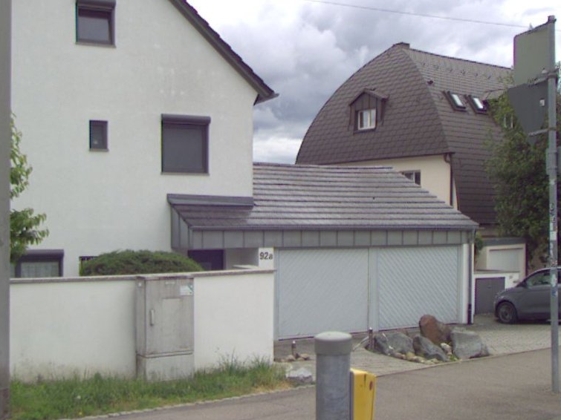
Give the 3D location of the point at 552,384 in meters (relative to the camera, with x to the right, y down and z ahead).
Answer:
(3.16, 1.97, 8.84)

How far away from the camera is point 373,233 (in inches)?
734

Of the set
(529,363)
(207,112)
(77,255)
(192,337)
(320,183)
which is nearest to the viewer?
(192,337)

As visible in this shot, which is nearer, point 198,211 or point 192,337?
point 192,337

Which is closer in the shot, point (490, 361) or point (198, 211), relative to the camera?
point (490, 361)

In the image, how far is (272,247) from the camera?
672 inches

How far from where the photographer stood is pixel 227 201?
17.5 m

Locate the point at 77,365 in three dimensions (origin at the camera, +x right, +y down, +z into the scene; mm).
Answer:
(-2243, 1654, 7900)

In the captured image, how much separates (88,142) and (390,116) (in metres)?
18.6

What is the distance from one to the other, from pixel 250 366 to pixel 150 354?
4.85 feet

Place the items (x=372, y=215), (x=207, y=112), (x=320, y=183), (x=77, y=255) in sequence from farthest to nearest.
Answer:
(x=320, y=183) → (x=372, y=215) → (x=207, y=112) → (x=77, y=255)

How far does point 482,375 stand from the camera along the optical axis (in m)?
9.23

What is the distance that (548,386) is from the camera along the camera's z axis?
8769 mm

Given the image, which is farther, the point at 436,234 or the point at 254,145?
the point at 436,234

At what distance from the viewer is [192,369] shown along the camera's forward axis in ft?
26.6

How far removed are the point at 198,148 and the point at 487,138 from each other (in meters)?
14.3

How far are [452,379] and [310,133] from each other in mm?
27894

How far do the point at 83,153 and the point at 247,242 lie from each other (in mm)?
4117

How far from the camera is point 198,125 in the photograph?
17401 mm

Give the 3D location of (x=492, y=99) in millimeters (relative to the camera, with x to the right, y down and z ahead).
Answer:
(7754, -3912, 28408)

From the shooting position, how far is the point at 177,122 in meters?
17.2

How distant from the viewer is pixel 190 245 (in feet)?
52.8

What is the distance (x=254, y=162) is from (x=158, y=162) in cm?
459
